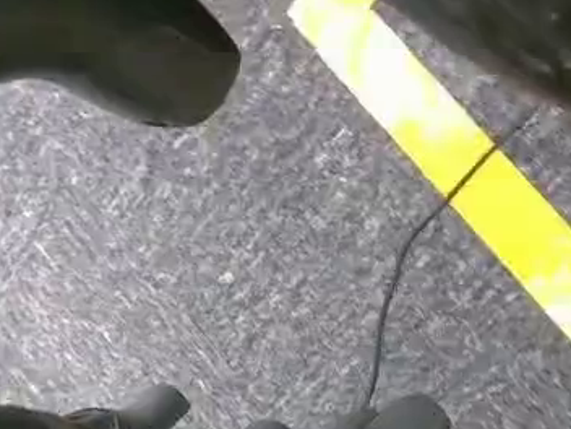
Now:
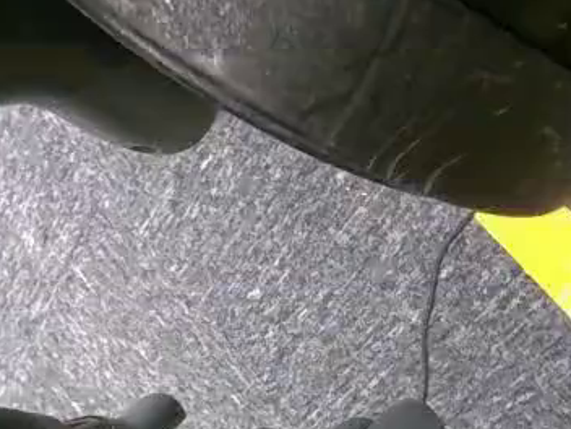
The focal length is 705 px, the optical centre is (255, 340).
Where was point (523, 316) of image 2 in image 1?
[497, 307]
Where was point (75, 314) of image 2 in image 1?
[36, 293]
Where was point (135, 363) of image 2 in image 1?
[98, 345]
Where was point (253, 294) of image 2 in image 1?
[225, 278]
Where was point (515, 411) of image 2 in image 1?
[484, 403]
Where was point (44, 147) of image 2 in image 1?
[9, 118]
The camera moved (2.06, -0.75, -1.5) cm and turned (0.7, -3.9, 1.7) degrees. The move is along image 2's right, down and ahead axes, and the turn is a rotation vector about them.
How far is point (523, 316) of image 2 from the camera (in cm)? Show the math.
Match in image 1: (497, 307)
Lens distortion: small
Corrected for the turn = (497, 307) rotated by (-0.7, 3.9, -1.7) degrees = (551, 307)
Parallax in x = 551 - 523 = 28 px
Pixels from centre = 551 - 255 = 296 px
Depth = (focal length * move right - pixels from centre * move ahead) / parallax = (705 * 2.06 - 296 * (-1.5)) / 28 = (1452.3 - (-444)) / 28 = 1896.3 / 28 = 67.7 cm
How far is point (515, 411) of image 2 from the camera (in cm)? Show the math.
Match in image 1: (484, 403)
Lens distortion: small
Corrected for the turn = (484, 403) rotated by (-0.7, 3.9, -1.7) degrees = (541, 406)
Parallax in x = 541 - 515 = 26 px
Pixels from centre = 541 - 255 = 286 px
Depth = (focal length * move right - pixels from centre * move ahead) / parallax = (705 * 2.06 - 286 * (-1.5)) / 26 = (1452.3 - (-429)) / 26 = 1881.3 / 26 = 72.4 cm
